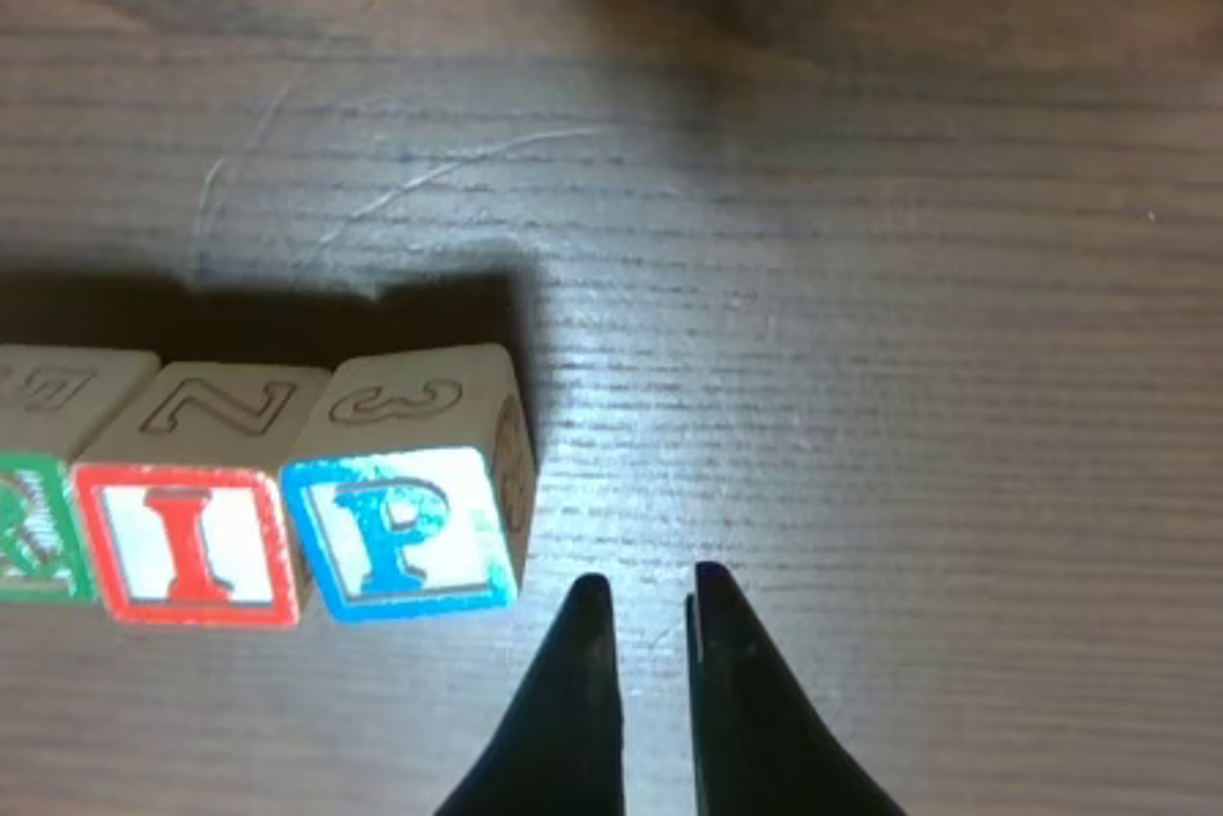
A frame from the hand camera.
To help a person at the camera spot the cube at pixel [179, 499], should I tell them it's left or right of the block at pixel [409, 472]?
left
So that the arms' paths don't cross, which object should the left-hand arm in the image handle, the block at pixel [409, 472] or the cube at pixel [179, 499]?
the cube
